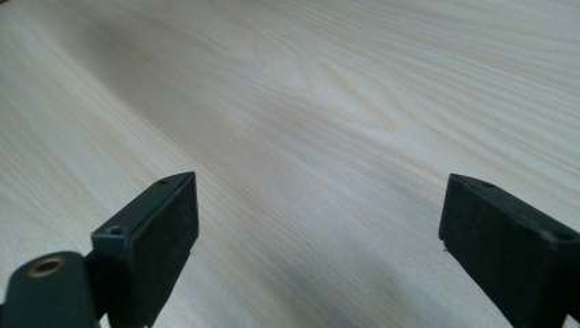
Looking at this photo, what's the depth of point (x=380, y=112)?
Roughly 0.173 metres.
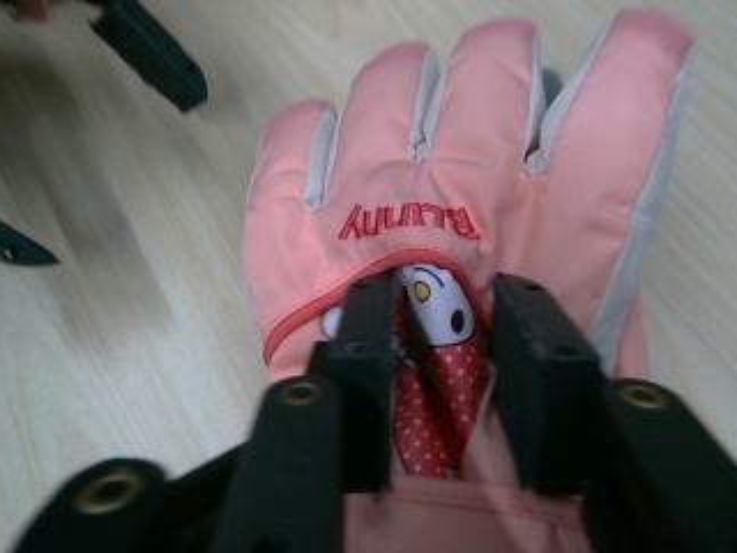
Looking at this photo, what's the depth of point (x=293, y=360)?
Roughly 0.114 metres.
